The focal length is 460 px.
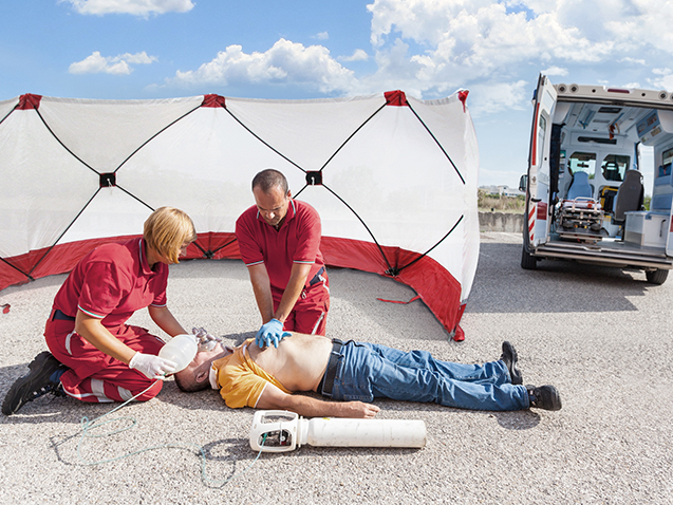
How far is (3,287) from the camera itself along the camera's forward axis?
5.58 meters

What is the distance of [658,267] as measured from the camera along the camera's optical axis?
5825mm

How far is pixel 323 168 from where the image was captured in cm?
675

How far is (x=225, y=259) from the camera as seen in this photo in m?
7.55

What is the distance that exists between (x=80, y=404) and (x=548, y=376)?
3.17 metres

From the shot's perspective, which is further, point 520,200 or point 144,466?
point 520,200

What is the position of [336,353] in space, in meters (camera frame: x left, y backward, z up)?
(0.00, -2.74, -0.60)

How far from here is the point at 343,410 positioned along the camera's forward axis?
2484mm

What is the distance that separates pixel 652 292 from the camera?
609cm

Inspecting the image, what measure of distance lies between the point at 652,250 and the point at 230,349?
5906 millimetres

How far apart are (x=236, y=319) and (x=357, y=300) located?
1448mm

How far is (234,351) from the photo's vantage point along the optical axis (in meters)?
2.86

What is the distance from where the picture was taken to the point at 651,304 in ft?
17.8

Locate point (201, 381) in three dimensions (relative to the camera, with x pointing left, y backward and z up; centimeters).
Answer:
(85, -289, -81)

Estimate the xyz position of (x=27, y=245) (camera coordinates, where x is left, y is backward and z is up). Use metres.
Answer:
(4.04, -6.11, 0.09)

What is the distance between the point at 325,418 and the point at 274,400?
327 millimetres

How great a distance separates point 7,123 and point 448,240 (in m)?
5.72

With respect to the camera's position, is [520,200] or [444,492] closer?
[444,492]

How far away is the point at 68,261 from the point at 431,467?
5986 millimetres

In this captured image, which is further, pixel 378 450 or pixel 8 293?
pixel 8 293

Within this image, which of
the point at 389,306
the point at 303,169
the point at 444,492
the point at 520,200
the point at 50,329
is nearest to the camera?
the point at 444,492

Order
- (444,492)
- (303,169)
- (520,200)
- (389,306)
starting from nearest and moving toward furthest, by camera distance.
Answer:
(444,492) → (389,306) → (303,169) → (520,200)

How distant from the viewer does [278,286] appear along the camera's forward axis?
11.9 feet
